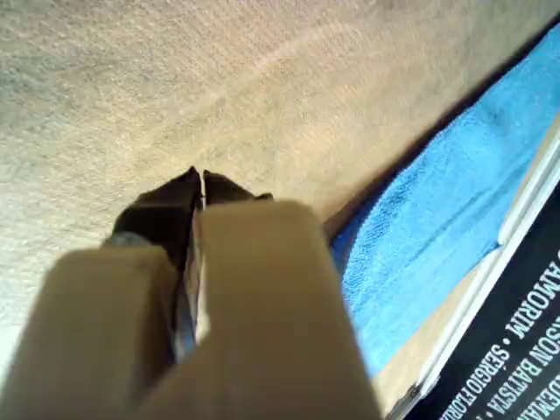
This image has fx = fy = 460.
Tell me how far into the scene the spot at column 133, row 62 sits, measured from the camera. 8.3 centimeters.
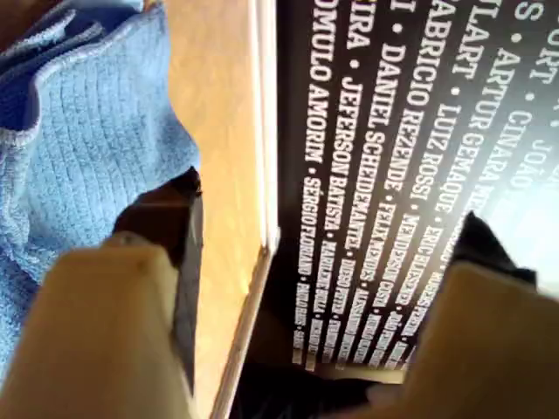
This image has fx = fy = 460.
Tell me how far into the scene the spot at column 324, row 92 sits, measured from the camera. 64.2 centimeters.
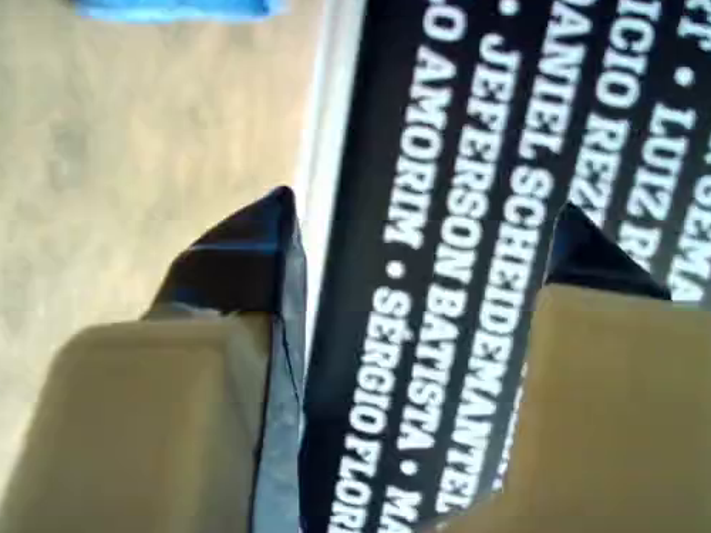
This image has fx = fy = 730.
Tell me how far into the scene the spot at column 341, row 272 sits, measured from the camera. 62.0 centimeters.
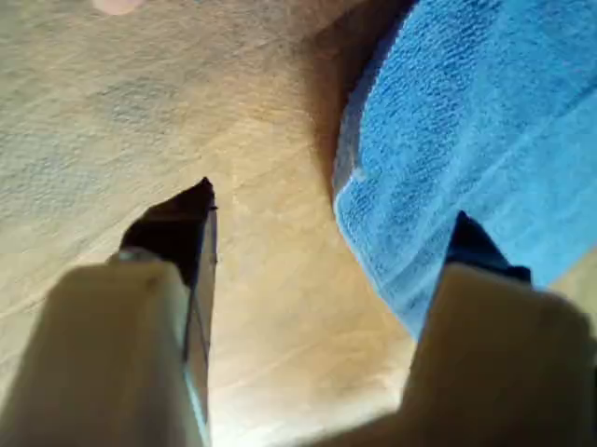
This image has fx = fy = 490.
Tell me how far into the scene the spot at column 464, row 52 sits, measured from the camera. 14.5 centimeters.
